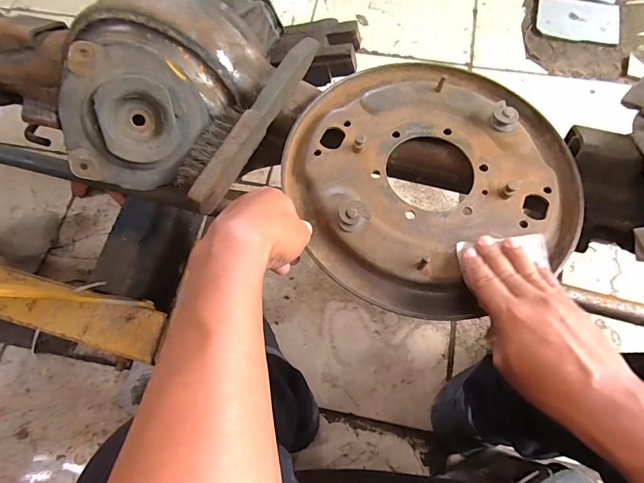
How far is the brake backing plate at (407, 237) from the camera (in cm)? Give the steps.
Opposite edges: (281, 186), (581, 186)
Physical size across the view ≈ 31.5 cm
Size in pixels = 581 − 281 = 300 px
Focal length ≈ 380 px
Distance from the camera = focal length × physical size ÷ size in pixels = 380 × 31.5 ÷ 300 = 39.9 cm
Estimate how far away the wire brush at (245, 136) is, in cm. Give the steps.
Opposite edges: (315, 40), (197, 206)
Physical size across the view ≈ 22.4 cm
Size in pixels = √((315 − 197)² + (206 − 40)²) = 204 px
Distance from the camera = focal length × physical size ÷ size in pixels = 380 × 22.4 ÷ 204 = 41.7 cm
